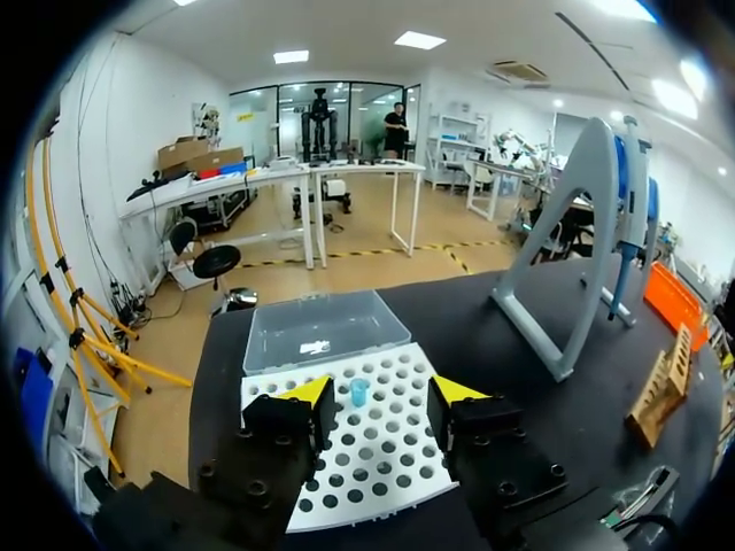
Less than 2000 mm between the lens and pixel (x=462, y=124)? no
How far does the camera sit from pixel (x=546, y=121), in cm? 384.6 cm
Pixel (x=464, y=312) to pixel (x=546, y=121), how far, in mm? 6700 mm
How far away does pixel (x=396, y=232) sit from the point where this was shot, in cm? 237.0 cm
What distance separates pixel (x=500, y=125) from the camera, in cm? 384.3 cm
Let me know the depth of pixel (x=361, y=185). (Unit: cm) 393.9 cm
